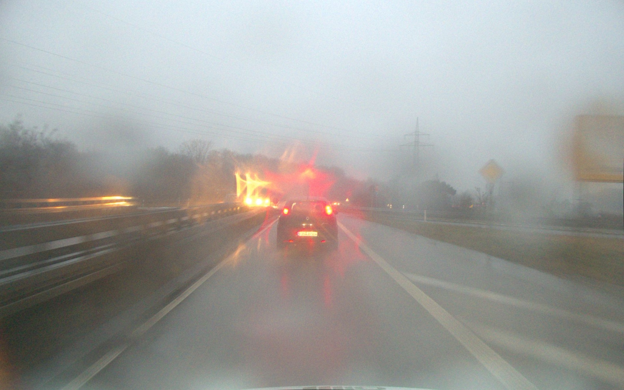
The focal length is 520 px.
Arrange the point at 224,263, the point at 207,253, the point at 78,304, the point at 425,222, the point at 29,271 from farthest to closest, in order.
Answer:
the point at 425,222
the point at 207,253
the point at 224,263
the point at 78,304
the point at 29,271

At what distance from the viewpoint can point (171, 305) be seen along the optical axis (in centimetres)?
719

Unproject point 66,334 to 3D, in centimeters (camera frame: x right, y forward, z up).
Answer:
(-251, 526, -136)

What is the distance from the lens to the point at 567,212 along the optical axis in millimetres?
14619

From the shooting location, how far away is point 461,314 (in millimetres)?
6569

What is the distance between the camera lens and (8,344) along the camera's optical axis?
4954 millimetres

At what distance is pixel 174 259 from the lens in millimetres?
11163

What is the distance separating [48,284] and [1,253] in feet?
2.18

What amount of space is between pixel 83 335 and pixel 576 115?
537 inches

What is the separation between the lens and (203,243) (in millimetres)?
12903

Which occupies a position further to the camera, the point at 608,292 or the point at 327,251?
the point at 327,251

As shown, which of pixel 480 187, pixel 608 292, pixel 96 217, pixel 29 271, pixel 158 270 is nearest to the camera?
pixel 29 271

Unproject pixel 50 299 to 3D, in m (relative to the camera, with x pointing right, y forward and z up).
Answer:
(-2.78, 5.48, -1.07)

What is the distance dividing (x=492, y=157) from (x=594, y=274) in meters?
7.23

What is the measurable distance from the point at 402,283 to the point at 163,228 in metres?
5.34

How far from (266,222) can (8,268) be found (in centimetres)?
709

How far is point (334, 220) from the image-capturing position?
42.5 feet

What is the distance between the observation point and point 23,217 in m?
25.1

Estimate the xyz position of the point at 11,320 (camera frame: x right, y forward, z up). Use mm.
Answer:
(-2976, 5116, -1192)

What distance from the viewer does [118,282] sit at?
794 centimetres

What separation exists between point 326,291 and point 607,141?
28.4 feet

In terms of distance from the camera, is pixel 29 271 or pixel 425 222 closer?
pixel 29 271
